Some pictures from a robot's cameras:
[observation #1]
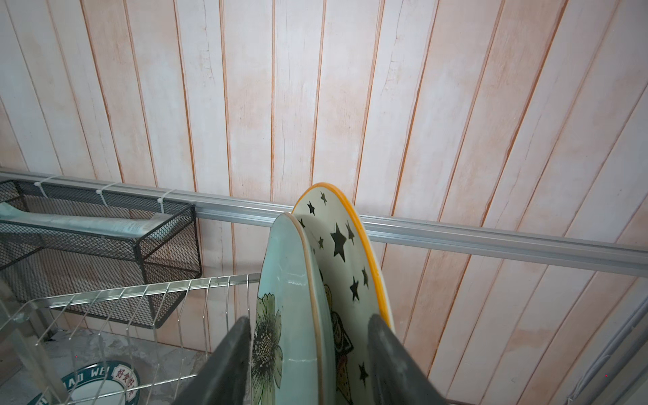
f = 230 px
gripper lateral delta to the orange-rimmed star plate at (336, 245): 1.7 cm to the right
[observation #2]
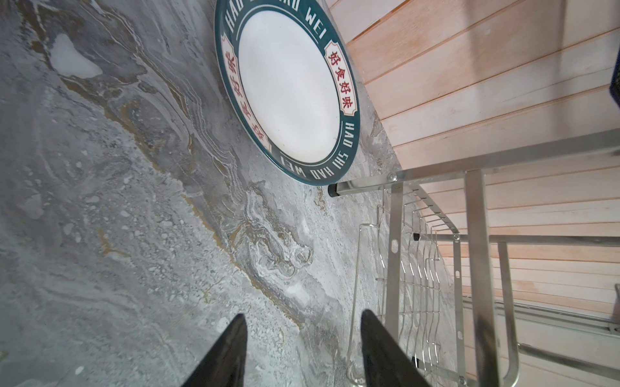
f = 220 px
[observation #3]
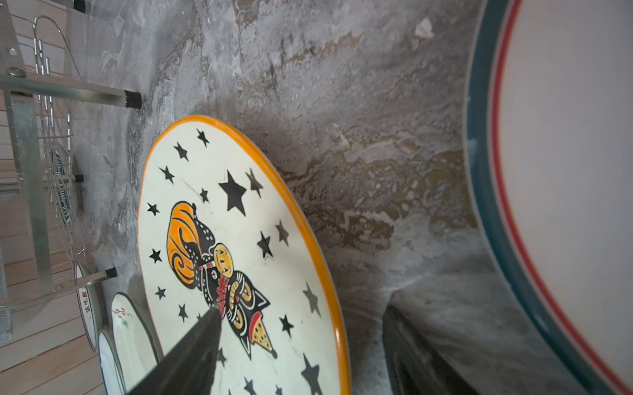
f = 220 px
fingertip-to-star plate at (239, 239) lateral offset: 3.9 cm to the left
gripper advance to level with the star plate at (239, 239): 4.4 cm
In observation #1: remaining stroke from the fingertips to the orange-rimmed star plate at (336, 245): 6.7 cm
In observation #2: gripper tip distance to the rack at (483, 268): 13.4 cm
